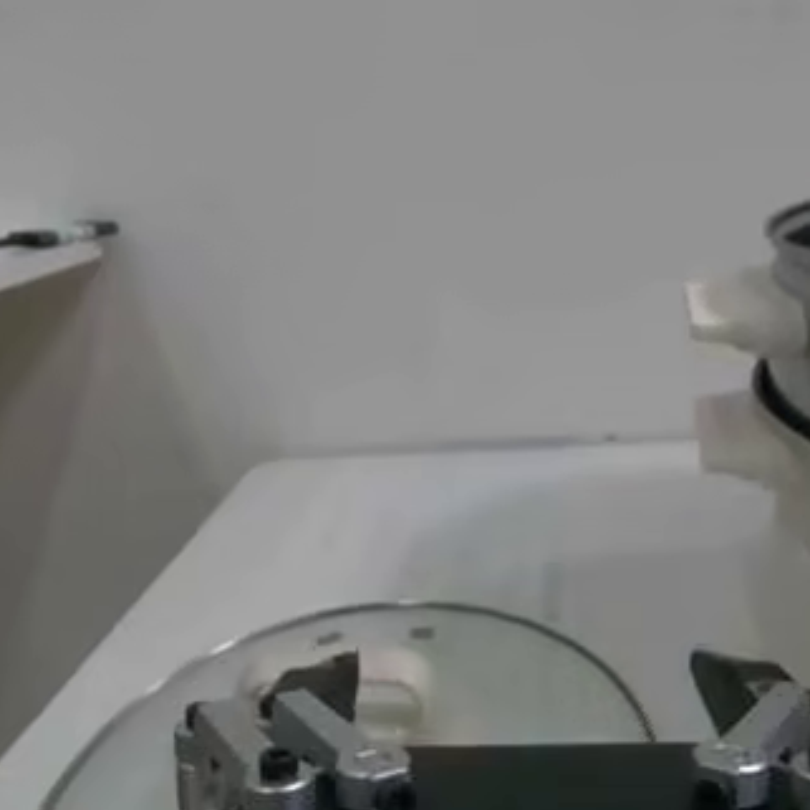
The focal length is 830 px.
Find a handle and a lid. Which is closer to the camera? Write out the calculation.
Handle: pixel (748, 316), depth: about 33.9 cm
Lid: pixel (473, 675), depth: about 44.4 cm
Compare the depths: 33.9 < 44.4
Answer: handle
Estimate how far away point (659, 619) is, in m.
0.48
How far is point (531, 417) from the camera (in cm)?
72.5
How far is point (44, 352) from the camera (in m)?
0.74
